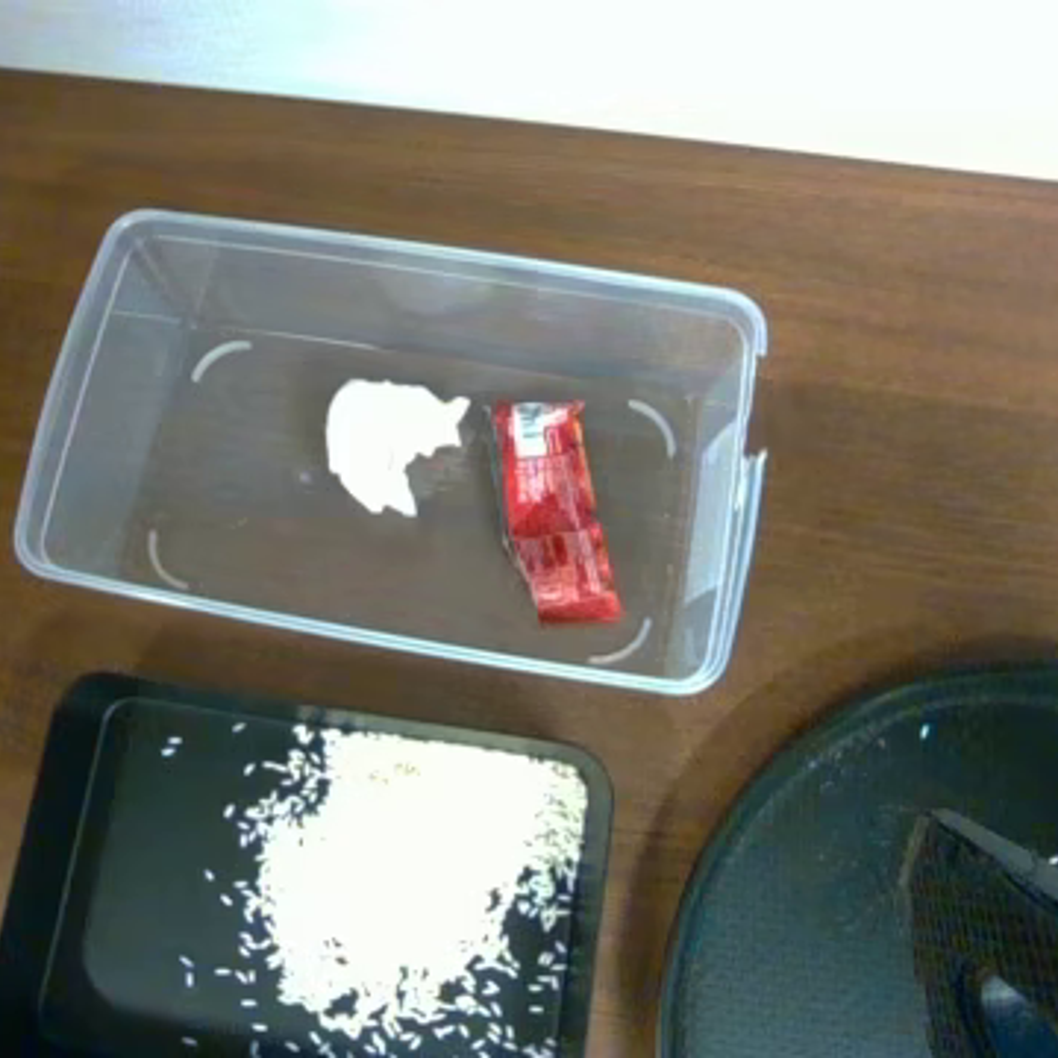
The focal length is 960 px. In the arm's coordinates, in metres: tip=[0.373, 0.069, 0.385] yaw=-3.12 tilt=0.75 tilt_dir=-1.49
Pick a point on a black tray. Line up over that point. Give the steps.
Black tray: at (127, 827)
Spot straight below the gripper: (489, 825)
Gap right in the image ≈ -0.182 m
Gap up in the image ≈ -0.003 m
Image right, in the arm's axes = (cos(yaw), sin(yaw)) = (cos(-3.12), sin(-3.12)) = (-1.000, -0.022)
Image up, in the arm's axes = (-sin(yaw), cos(yaw)) = (0.022, -1.000)
Move = gap right × image right + gap up × image up = -0.182 × (-1.000, -0.022) + (-0.003) × (0.022, -1.000) = (0.182, 0.007) m
New position = tip + move = (0.373, 0.069) + (0.182, 0.007) = (0.555, 0.076) m
Distance to move = √(0.182² + 0.007²) = 0.182 m
Lined up to begin with (within 0.02 m)? 0.182 ≥ 0.02, so no
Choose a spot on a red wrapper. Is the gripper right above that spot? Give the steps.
Red wrapper: at (551, 524)
Spot straight below the gripper: (489, 825)
Gap right in the image ≈ 0.033 m
Gap up in the image ≈ 0.150 m
Image right, in the arm's axes = (cos(yaw), sin(yaw)) = (cos(-3.12), sin(-3.12)) = (-1.000, -0.022)
Image up, in the arm's axes = (-sin(yaw), cos(yaw)) = (0.022, -1.000)
Move = gap right × image right + gap up × image up = 0.033 × (-1.000, -0.022) + 0.150 × (0.022, -1.000) = (-0.030, -0.151) m
New position = tip + move = (0.373, 0.069) + (-0.030, -0.151) = (0.343, -0.082) m
Distance to move = √((-0.030)² + (-0.151)²) = 0.154 m
Lined up (within 0.02 m)? 0.154 ≥ 0.02, so no
